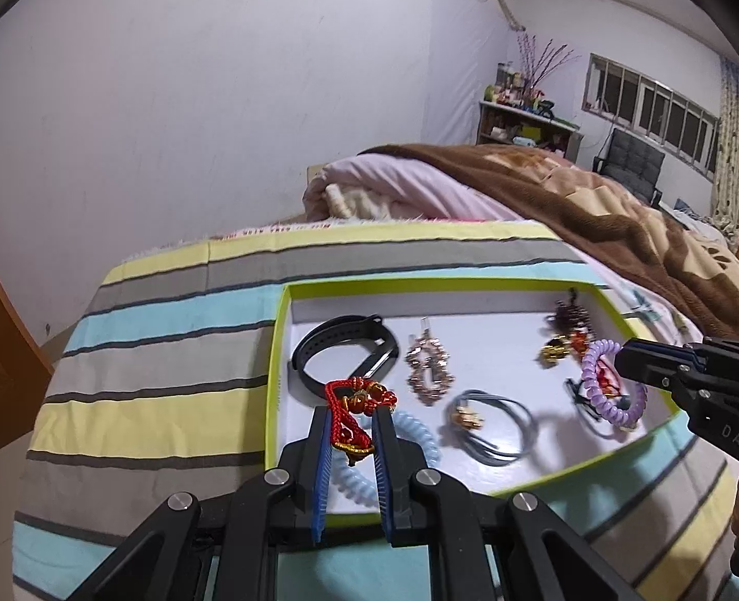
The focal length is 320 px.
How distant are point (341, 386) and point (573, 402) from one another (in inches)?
6.65

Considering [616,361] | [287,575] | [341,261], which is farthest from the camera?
[341,261]

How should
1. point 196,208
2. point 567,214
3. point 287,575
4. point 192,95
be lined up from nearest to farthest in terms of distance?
point 287,575 < point 567,214 < point 192,95 < point 196,208

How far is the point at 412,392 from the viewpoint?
18.7 centimetres

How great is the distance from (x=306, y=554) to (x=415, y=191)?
55.1 cm

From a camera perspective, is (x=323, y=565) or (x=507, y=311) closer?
(x=323, y=565)

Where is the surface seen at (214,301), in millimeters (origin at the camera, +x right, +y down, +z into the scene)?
(-130, -2, 245)

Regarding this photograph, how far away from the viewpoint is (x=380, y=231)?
351 mm

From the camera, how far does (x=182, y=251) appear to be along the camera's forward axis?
307mm

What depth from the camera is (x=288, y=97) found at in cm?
104.7

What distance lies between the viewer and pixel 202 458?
0.140 meters

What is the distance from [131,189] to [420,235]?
39.88 inches

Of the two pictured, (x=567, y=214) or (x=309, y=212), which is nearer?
(x=567, y=214)

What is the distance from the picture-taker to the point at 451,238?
0.350 metres

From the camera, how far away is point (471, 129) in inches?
79.87

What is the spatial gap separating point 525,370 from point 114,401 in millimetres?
292

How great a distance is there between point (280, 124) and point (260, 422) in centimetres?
124.5

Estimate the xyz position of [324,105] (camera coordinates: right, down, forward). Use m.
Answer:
(-0.180, -0.852, 1.178)

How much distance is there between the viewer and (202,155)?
3.076 feet

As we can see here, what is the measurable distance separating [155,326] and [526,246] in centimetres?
40.2

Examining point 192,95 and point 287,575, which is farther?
point 192,95

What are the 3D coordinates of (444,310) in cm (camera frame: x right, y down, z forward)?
(5.8, 0.7, 24.3)

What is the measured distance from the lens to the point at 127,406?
0.157 metres
